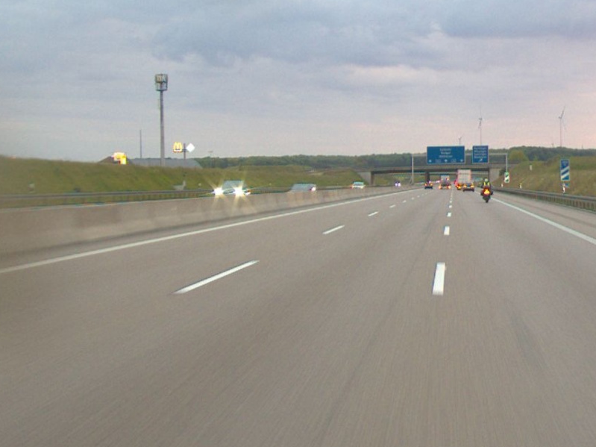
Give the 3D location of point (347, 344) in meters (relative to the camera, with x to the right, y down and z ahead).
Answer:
(0.46, 1.04, 11.02)

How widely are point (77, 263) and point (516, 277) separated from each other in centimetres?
801

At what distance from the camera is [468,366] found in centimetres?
972

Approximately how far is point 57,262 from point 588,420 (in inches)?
613

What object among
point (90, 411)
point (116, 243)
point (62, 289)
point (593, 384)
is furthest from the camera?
point (116, 243)

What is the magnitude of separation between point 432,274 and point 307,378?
9.69 meters

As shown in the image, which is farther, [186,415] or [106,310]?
[106,310]

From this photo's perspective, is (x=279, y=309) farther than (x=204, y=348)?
Yes

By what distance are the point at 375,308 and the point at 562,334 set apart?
2.98 m

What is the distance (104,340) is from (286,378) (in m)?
2.82

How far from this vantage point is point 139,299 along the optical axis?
1533 cm

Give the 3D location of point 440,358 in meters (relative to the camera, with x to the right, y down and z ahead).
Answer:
(1.20, 1.08, 10.12)

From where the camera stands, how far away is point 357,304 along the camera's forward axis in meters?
14.6

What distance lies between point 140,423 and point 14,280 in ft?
34.9

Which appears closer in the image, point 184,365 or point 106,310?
point 184,365

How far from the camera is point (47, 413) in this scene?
26.8 feet

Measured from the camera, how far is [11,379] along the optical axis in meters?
9.41

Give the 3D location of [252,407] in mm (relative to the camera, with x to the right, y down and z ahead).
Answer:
(-296, 1170, 8240)

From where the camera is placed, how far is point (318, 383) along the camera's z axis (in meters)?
8.97

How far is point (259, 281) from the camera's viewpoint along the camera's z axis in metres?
17.8

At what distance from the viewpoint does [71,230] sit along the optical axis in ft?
91.9

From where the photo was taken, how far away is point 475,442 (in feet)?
22.6

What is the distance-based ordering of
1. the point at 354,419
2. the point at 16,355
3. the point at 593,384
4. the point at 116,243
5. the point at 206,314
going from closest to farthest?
1. the point at 354,419
2. the point at 593,384
3. the point at 16,355
4. the point at 206,314
5. the point at 116,243
